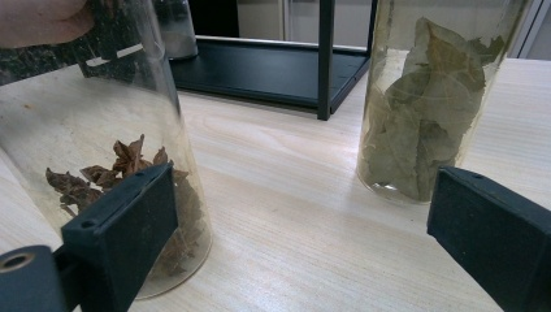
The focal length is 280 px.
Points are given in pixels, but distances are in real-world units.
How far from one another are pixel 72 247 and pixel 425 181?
171mm

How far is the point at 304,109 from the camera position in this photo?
11.77 inches

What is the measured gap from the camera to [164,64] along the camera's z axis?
108 millimetres

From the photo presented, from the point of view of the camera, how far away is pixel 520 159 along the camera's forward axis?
21.2cm

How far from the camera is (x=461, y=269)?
14.2cm

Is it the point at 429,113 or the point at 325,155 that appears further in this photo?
the point at 325,155

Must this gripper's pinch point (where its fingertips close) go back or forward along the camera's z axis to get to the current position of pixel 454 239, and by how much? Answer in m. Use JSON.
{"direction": "back", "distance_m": 0.029}

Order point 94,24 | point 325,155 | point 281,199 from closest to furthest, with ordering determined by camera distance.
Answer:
point 94,24 < point 281,199 < point 325,155

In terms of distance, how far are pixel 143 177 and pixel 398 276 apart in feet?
0.42

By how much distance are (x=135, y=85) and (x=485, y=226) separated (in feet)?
0.37

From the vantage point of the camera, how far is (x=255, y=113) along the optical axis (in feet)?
0.98

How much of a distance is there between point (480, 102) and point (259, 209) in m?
0.14

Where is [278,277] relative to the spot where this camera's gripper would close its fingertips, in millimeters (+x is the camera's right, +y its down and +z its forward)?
(-7, 55, 31)

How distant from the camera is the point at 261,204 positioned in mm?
186

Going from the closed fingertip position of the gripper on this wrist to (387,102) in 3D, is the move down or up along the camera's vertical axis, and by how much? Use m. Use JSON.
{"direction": "up", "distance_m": 0.037}

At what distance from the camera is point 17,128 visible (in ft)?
0.28

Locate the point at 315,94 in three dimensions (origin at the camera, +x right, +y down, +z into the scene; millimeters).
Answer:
(44, -69, 315)

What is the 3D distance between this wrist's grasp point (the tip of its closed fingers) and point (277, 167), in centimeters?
10.7

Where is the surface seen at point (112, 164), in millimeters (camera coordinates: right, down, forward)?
(-58, 3, 100)

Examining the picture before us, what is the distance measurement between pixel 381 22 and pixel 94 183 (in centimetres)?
15.0

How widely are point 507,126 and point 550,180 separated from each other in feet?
0.25

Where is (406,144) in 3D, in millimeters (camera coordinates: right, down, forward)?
(74, -6, 160)

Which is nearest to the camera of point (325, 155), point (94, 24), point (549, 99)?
point (94, 24)

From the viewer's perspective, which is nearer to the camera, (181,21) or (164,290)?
(164,290)

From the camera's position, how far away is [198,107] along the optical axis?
1.052 ft

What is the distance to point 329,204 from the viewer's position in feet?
0.60
